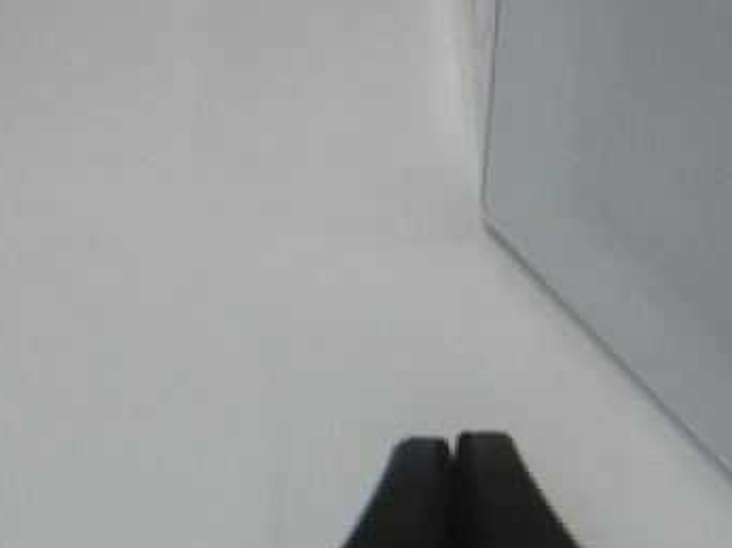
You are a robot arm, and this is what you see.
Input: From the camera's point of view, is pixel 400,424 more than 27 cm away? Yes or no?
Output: Yes
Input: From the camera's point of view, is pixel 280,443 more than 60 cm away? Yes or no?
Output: No
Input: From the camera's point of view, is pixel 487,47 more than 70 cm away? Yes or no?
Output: No
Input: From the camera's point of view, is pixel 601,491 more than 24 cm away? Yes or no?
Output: Yes
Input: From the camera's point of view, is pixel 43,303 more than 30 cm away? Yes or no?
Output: Yes
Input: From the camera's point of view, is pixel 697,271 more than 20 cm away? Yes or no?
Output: Yes
